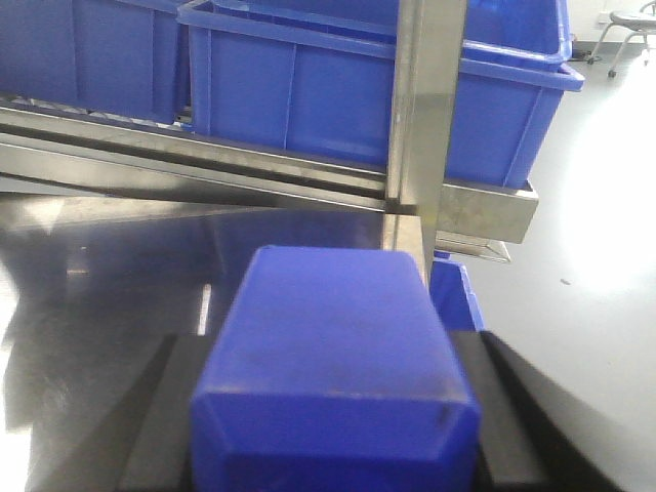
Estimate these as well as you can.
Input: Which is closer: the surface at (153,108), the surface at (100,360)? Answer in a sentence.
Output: The nearer one is the surface at (100,360).
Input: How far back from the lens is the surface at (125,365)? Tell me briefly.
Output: Roughly 383 mm.
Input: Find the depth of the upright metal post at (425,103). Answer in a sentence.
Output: That's 554 mm.
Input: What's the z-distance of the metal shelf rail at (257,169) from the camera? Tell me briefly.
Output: Maybe 662 mm.
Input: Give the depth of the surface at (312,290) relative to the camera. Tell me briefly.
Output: Depth: 104 mm.
